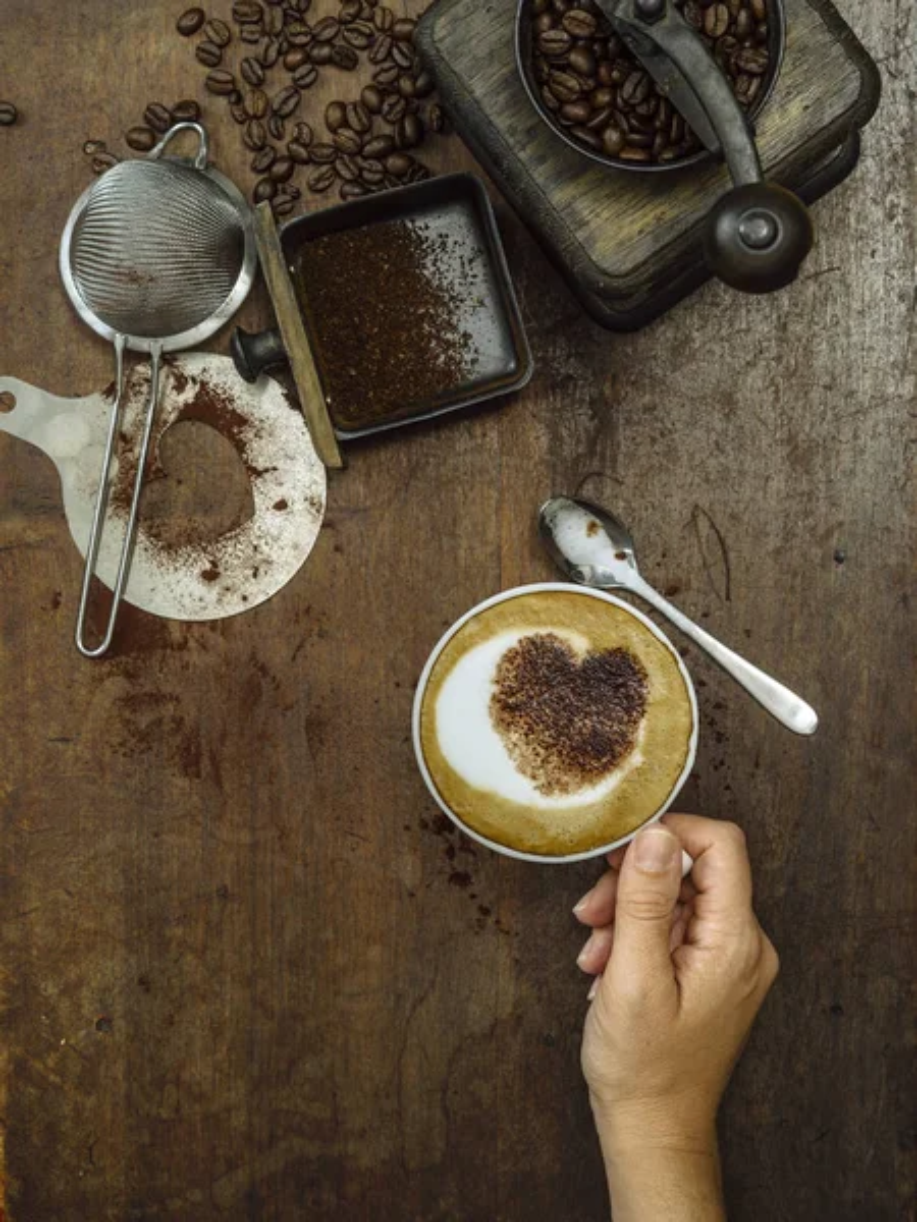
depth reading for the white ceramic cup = 23 inches
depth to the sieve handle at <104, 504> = 25 inches
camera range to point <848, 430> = 25 inches
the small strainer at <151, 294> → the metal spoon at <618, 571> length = 8 inches
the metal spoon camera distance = 25 inches
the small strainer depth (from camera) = 25 inches
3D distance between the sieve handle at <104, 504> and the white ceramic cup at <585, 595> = 7 inches
